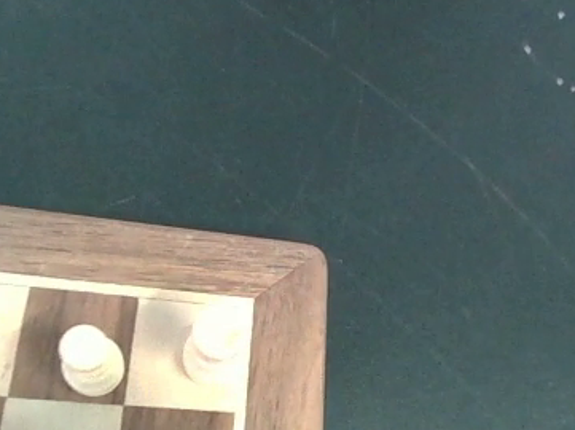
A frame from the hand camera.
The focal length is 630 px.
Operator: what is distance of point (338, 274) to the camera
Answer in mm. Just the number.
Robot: 219
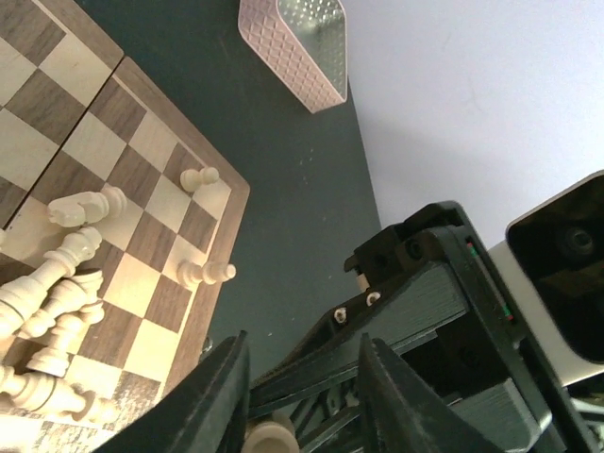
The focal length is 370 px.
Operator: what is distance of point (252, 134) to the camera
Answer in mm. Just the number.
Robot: 393
